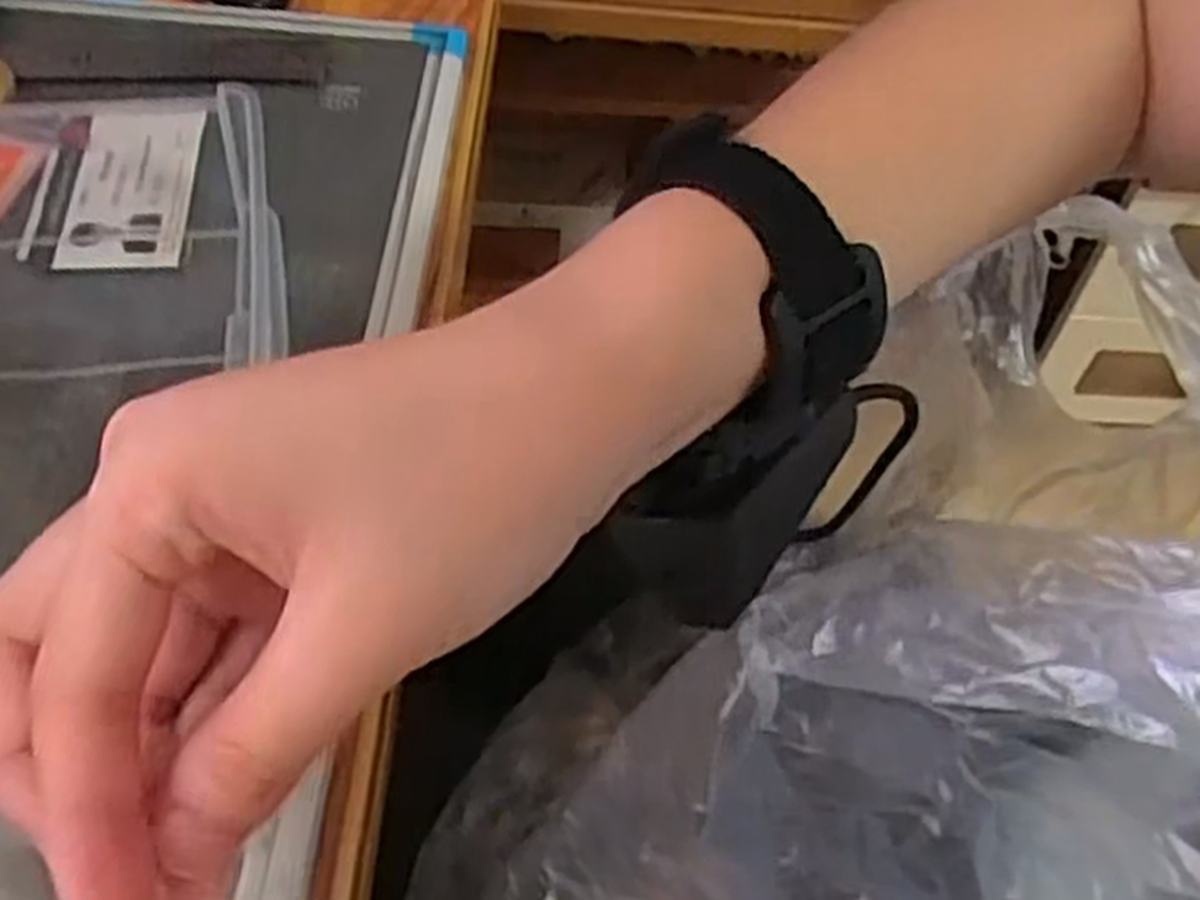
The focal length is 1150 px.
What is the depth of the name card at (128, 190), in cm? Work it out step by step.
Edge pixels: (127, 109), (127, 271)
Physical span ≈ 6.1 cm
Span in pixels = 271 - 109 = 162 px
Depth = focal length · physical span / span in pixels = 1150 · 6.1 / 162 = 43.3 cm
